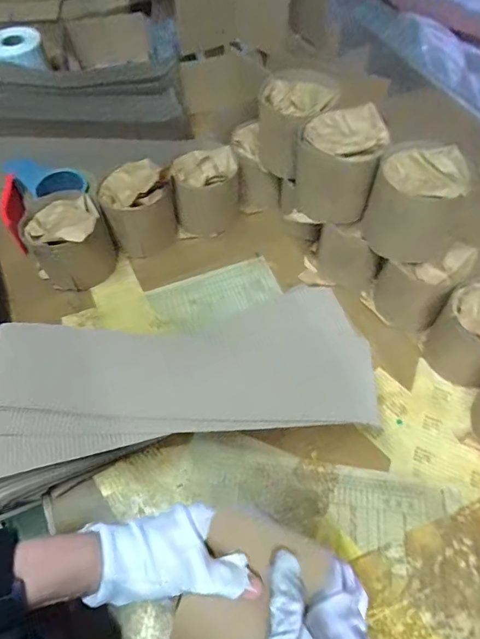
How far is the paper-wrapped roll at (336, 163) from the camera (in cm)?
53.3
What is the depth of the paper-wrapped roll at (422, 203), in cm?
49.7
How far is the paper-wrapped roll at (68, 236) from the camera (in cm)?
59.8
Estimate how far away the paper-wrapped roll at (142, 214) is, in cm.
62.0
